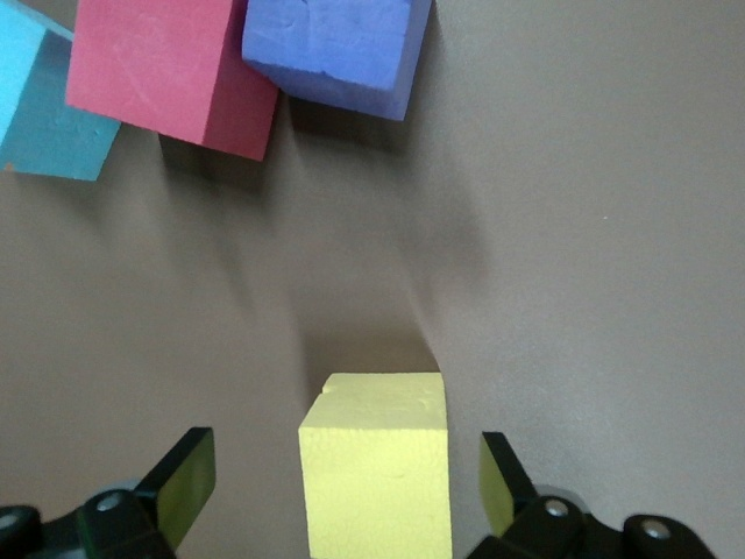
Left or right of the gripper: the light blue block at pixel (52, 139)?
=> left
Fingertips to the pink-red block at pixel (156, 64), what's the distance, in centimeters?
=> 16.1 cm
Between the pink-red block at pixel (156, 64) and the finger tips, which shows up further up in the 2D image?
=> the pink-red block at pixel (156, 64)
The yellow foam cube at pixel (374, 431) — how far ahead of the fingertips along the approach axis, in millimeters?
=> 7 mm
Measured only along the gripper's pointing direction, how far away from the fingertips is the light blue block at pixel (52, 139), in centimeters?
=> 4.8 cm
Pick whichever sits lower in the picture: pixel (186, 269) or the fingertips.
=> the fingertips
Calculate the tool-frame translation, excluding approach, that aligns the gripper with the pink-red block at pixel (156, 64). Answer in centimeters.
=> left by 7.2 cm and up by 14.3 cm
